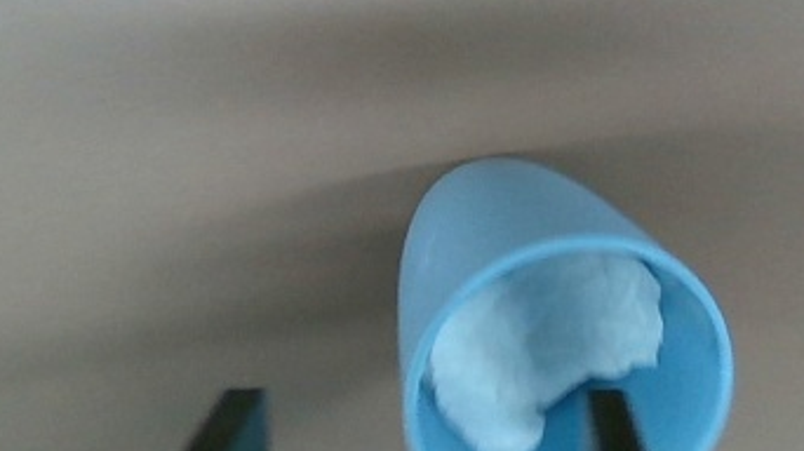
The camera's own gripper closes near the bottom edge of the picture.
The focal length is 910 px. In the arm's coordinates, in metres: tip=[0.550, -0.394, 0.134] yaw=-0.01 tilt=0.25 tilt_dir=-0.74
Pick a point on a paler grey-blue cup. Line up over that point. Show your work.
Paler grey-blue cup: at (501, 214)
Going straight down, the gripper lands at: (367, 170)
Error right in the image ≈ 0.031 m
Error up in the image ≈ 0.010 m (measured parallel to the ground, though from here the point appears below the landing spot)
Image right, in the arm's axes = (cos(yaw), sin(yaw)) = (cos(-0.01), sin(-0.01)) = (1.000, -0.010)
Image up, in the arm's axes = (-sin(yaw), cos(yaw)) = (0.010, 1.000)
Move = error right * image right + error up * image up = 0.031 * (1.000, -0.010) + 0.010 * (0.010, 1.000) = (0.031, 0.010) m
New position = tip + move = (0.550, -0.394) + (0.031, 0.010) = (0.581, -0.384) m
Distance to move = sqrt(0.031^2 + 0.010^2) = 0.033 m
Lined up to begin with (within 0.02 m)? 0.033 >= 0.02, so no
